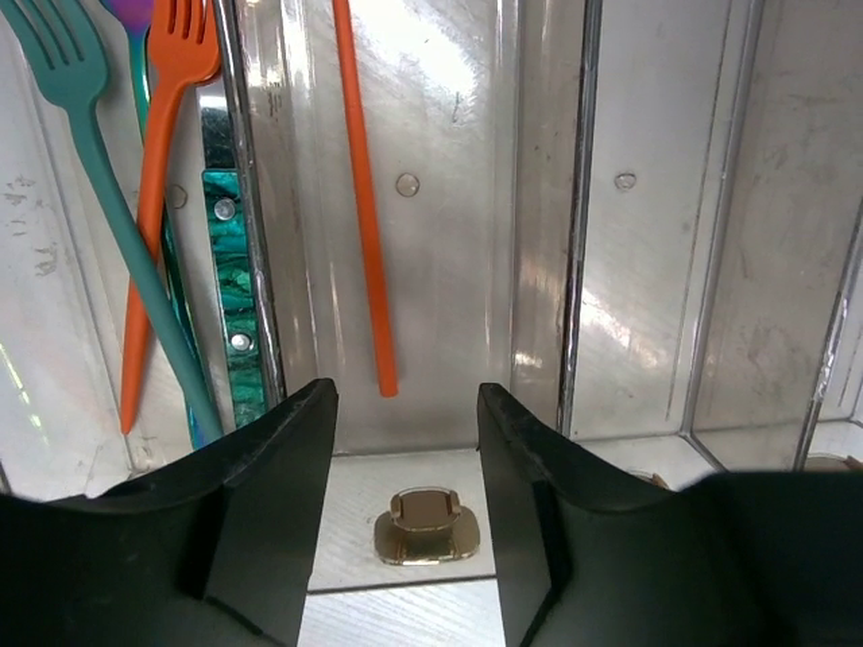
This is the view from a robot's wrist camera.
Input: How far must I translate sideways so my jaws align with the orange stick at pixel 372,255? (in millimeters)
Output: My estimate is 13 mm to the left.
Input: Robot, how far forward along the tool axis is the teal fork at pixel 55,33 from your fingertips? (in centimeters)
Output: The teal fork at pixel 55,33 is 8.0 cm ahead.
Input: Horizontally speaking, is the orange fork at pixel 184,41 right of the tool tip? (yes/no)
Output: No
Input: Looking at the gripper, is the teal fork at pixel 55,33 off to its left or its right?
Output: It's left for the teal fork at pixel 55,33.
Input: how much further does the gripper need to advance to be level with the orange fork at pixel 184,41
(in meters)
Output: The orange fork at pixel 184,41 is 0.078 m ahead.
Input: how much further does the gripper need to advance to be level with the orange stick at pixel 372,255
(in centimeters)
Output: 5.6 cm.
